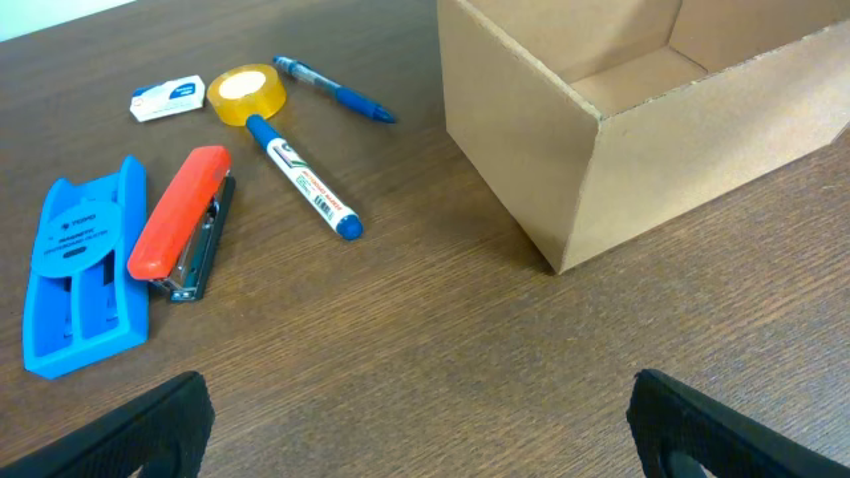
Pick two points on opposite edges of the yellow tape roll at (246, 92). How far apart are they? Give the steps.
Physical size ≈ 5.3 cm
Opposite edges: (214, 108), (280, 81)
Size in the image = √((280 - 214)² + (108 - 81)²) = 71 px
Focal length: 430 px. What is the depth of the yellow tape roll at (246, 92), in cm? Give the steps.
Distance from the camera = focal length × physical size / size in the image = 430 × 5.3 / 71 = 32.1 cm
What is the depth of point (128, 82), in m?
0.387
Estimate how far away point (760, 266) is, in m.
0.219
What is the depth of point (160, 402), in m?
0.078
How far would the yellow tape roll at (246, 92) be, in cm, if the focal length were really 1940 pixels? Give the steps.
Distance from the camera = focal length × physical size / size in the image = 1940 × 5.3 / 71 = 144.8 cm
